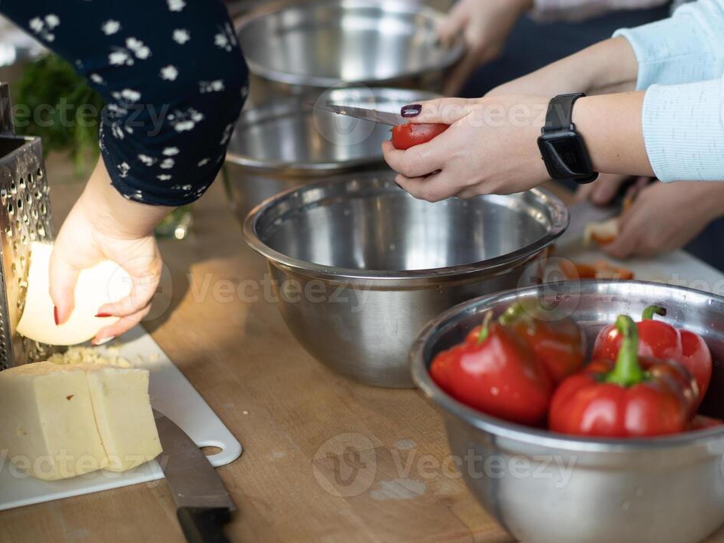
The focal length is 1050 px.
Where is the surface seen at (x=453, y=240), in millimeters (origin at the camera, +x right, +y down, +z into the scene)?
(117, -39, 1338)

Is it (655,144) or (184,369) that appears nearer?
(655,144)

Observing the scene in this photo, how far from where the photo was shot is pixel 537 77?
4.25 feet

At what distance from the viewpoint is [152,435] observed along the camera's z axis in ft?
3.21

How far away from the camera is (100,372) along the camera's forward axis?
3.15 ft

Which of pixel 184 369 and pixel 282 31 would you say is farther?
pixel 282 31

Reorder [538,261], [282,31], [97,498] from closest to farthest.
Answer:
1. [97,498]
2. [538,261]
3. [282,31]

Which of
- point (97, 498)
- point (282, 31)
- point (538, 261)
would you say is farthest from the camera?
point (282, 31)

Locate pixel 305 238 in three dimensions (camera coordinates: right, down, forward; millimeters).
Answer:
(-70, -41, 1304)

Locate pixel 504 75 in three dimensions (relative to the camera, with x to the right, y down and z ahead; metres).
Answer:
(0.34, -0.46, 2.48)

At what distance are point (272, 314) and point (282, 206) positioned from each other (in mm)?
149

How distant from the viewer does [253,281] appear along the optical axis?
1440mm

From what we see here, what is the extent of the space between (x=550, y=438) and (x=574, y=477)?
1.9 inches

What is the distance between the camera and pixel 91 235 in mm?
1086

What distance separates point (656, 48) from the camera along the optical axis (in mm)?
1289

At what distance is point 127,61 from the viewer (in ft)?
2.83

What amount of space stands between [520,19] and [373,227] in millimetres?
1316

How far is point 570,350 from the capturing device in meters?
0.87

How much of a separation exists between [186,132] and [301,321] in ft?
0.93

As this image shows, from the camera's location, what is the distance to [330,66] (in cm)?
213

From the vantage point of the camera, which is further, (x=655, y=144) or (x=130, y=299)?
(x=130, y=299)

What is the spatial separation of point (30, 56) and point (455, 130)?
1.28 metres

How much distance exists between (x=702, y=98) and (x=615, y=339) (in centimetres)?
25
